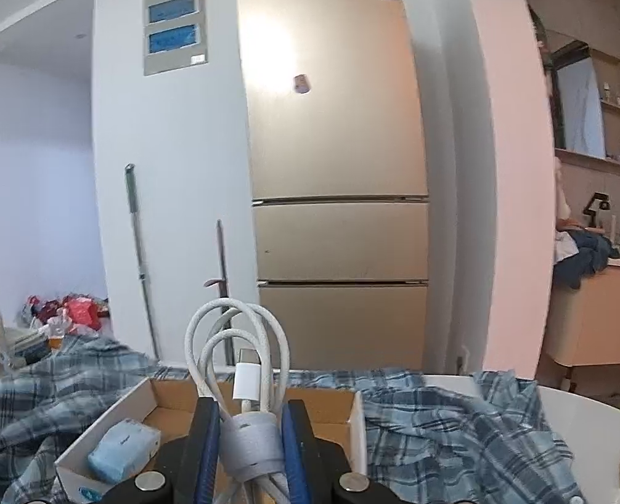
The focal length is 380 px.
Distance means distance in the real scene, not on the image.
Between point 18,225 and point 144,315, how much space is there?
65.93 inches

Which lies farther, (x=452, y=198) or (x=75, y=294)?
(x=75, y=294)

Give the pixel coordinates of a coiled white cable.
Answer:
(241,388)

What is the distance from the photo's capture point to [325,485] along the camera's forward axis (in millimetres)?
73

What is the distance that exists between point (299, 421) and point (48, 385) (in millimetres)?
439

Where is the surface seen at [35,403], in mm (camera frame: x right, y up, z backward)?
(-326, -174, -339)

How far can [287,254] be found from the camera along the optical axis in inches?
44.67

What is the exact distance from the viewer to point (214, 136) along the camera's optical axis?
5.283 feet

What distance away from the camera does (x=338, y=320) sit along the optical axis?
3.746 ft

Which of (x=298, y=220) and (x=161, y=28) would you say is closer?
(x=298, y=220)

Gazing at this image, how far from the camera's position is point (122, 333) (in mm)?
1784

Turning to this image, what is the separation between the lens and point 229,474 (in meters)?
0.100

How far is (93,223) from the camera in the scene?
3.225 metres

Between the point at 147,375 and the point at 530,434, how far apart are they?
1.552 feet

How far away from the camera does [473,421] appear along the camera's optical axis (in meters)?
0.304

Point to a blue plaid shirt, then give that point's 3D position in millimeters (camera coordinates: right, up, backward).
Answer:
(463, 456), at (151, -180, -295)

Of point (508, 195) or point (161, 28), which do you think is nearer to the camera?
point (508, 195)

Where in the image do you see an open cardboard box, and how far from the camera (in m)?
(177, 396), 0.385 m

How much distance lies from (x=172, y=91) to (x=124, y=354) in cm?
147.5

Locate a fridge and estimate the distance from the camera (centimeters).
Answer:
(333, 166), 108.4 centimeters

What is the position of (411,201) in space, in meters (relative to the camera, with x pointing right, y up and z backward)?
(0.298, 0.151, -1.079)
